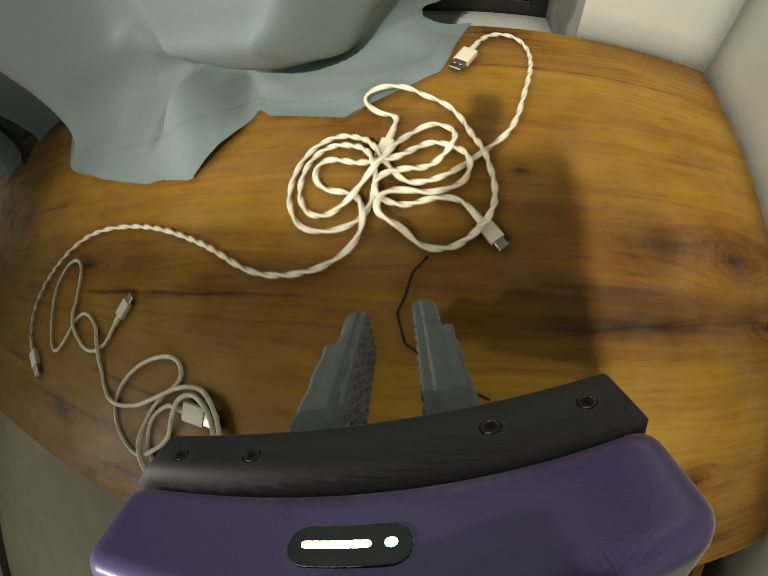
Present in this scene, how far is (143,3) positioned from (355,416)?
14.02 inches

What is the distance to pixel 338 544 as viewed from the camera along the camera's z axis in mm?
42

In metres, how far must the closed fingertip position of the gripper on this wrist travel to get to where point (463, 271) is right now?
0.072

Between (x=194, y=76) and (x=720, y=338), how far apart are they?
1.781 feet

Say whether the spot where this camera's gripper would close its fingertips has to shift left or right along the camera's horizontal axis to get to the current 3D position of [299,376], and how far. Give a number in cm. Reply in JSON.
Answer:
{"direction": "left", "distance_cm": 6.1}

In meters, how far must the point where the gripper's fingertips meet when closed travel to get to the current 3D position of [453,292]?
0.060

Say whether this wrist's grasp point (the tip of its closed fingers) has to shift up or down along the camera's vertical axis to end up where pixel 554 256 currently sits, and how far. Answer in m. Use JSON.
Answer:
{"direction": "up", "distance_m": 0.042}

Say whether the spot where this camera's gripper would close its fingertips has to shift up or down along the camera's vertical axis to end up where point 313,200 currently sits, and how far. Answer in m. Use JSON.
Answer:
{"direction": "up", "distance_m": 0.087}

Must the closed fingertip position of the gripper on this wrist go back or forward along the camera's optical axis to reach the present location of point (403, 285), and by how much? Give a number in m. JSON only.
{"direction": "forward", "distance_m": 0.048}

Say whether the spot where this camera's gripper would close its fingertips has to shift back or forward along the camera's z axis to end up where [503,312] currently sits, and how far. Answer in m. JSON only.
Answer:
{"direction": "forward", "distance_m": 0.034}

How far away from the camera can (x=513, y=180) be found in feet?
0.792

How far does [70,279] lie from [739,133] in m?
0.748

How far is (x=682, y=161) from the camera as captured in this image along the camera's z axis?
22.5cm

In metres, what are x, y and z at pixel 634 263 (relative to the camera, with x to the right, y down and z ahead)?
(0.179, -0.018, 0.212)

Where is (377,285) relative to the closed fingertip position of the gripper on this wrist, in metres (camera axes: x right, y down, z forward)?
(-0.010, -0.022, 0.051)

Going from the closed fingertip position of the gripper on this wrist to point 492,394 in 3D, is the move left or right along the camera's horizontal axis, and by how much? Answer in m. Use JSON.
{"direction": "right", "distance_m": 0.061}

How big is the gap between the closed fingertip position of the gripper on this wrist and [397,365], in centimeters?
4.5

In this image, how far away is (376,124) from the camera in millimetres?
272

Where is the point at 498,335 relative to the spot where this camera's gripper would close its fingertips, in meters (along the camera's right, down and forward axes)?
(0.067, 0.009, 0.030)

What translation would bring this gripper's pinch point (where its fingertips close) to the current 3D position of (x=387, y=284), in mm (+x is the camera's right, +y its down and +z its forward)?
(-3, -23, 50)
